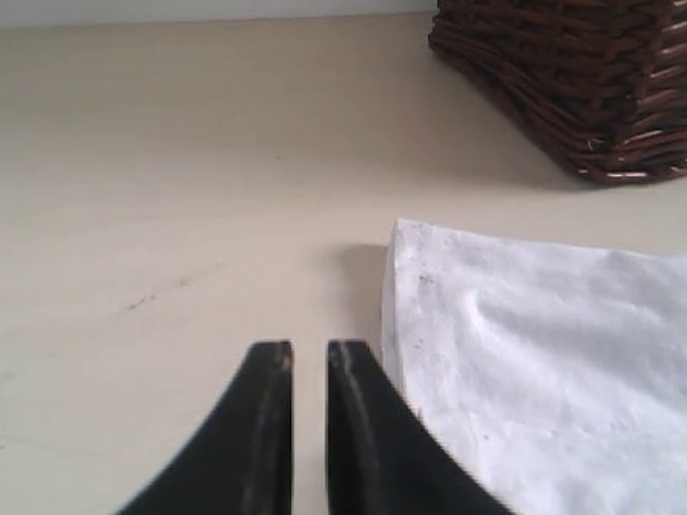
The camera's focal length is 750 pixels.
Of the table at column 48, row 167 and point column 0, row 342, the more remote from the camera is the table at column 48, row 167.
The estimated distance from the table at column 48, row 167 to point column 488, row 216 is twenty-eight centimetres.
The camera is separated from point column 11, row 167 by forty-seven centimetres.
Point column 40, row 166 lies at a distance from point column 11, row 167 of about two centimetres.
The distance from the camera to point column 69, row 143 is forty-nine centimetres.
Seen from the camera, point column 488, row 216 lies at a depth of forty-five centimetres.
